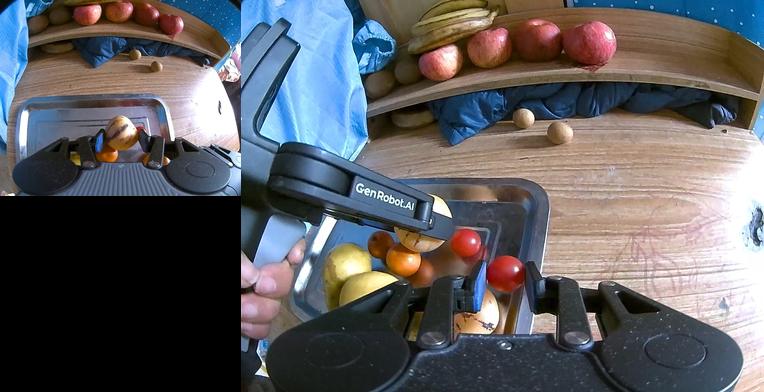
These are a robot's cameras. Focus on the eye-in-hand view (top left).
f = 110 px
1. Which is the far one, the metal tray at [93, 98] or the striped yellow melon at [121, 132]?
the metal tray
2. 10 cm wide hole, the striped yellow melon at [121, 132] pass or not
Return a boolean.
true
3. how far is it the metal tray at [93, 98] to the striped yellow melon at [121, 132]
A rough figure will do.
about 9 cm
